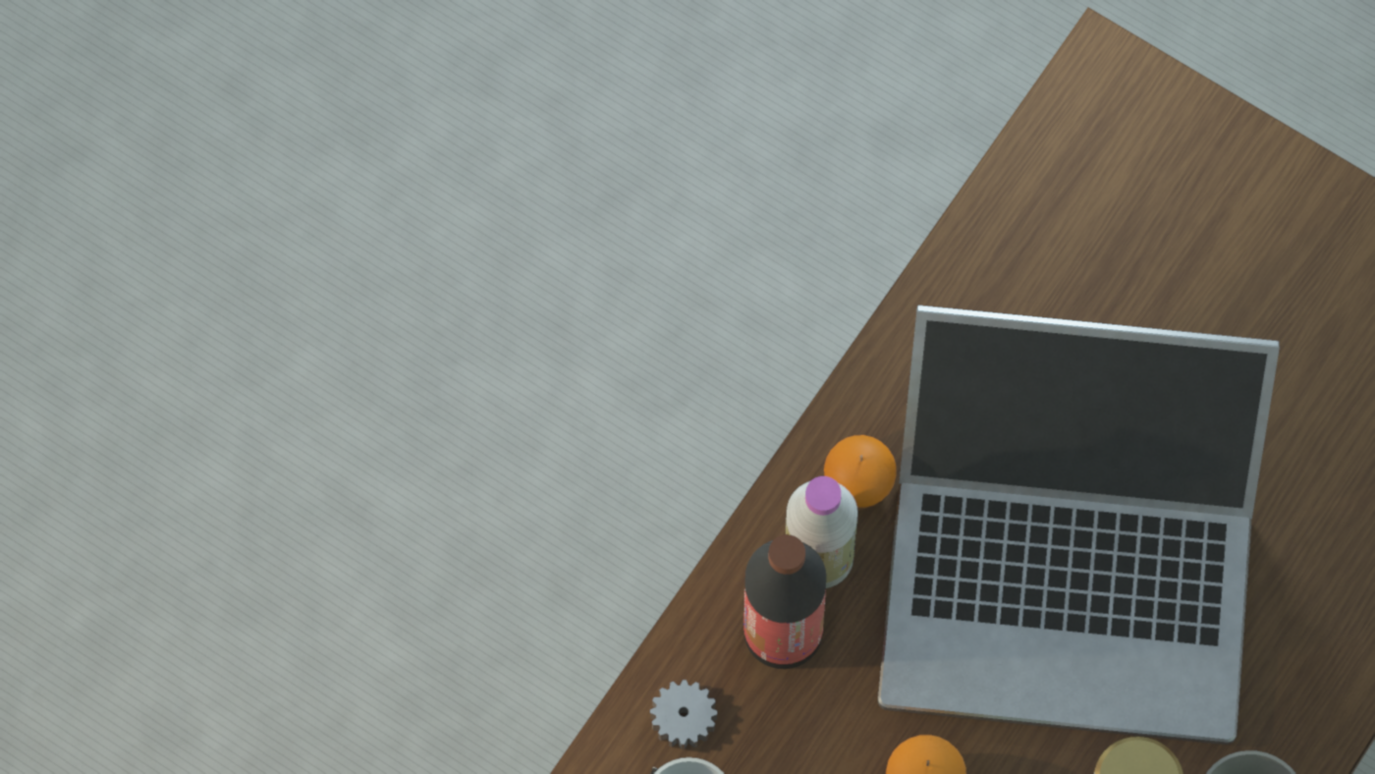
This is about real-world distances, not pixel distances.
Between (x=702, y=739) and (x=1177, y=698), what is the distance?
40.5cm

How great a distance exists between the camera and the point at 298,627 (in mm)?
4901

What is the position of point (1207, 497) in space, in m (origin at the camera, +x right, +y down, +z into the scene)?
(0.447, 0.095, 4.237)

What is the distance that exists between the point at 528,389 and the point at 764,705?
0.863m

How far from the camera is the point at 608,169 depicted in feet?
16.646

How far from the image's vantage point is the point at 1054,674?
4.198 m

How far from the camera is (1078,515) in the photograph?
424.7 cm

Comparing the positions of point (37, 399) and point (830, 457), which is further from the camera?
point (37, 399)

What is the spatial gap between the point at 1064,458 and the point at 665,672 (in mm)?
388

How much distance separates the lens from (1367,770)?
484.5 centimetres

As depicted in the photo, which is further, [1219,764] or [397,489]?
[397,489]

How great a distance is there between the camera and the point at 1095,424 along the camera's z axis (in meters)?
4.200

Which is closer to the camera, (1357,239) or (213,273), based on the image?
(1357,239)

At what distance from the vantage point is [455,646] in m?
4.893

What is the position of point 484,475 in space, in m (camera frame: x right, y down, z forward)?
(-0.204, 0.089, 4.956)

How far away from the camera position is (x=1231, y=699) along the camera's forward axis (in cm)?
418.9

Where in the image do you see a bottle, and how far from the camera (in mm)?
(825,524), 4114 mm

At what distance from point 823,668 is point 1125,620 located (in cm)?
26.1
